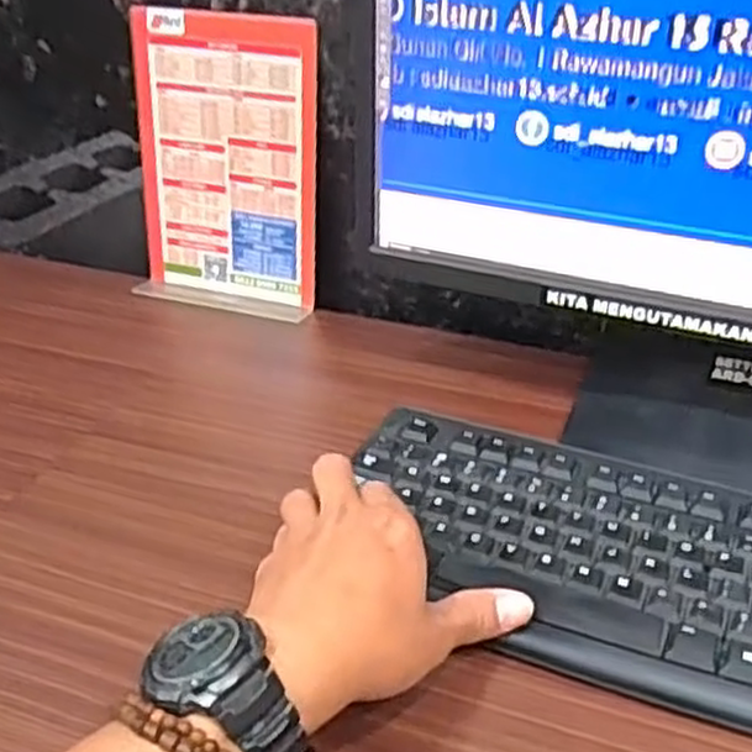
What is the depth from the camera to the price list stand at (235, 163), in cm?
68.5
